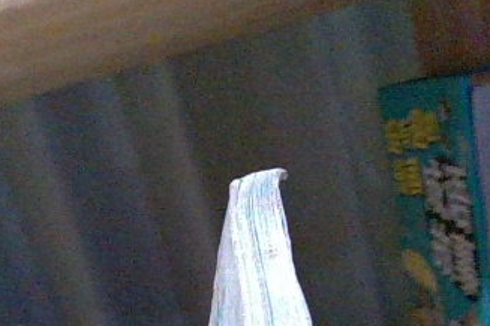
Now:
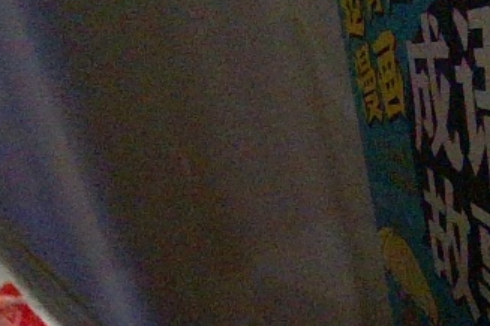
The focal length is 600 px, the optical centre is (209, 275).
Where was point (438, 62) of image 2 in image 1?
[437, 178]
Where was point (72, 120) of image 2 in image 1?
[202, 183]
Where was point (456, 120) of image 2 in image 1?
[444, 201]
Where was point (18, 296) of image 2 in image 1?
moved
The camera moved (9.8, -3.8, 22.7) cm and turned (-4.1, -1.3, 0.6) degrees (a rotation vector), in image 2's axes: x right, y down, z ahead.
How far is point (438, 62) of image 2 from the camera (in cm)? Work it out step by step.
Same point in image 1: (437, 178)
Lens distortion: small
Without the rotation = (437, 178) rotated by (4.1, 1.3, -0.6) degrees = (455, 130)
Parallax in y = 130 - 62 = 68 px
Pixels from centre = 130 - 275 = -145 px
Depth = (focal length * move down - pixels from centre * move ahead) / parallax = (600 * (-3.8) - (-145) * 22.7) / 68 = (-2280 - (-3291.5)) / 68 = 1011.5 / 68 = 14.9 cm
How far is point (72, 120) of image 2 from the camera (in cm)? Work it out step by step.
Same point in image 1: (202, 183)
Lens distortion: small
Without the rotation = (202, 183) rotated by (4.1, 1.3, -0.6) degrees = (214, 139)
Parallax in x = 214 - 72 = 142 px
Pixels from centre = 214 - 209 = 5 px
Depth = (focal length * move right - pixels from centre * move ahead) / parallax = (600 * 9.8 - 5 * 22.7) / 142 = (5880 - 113.5) / 142 = 5766.5 / 142 = 40.6 cm
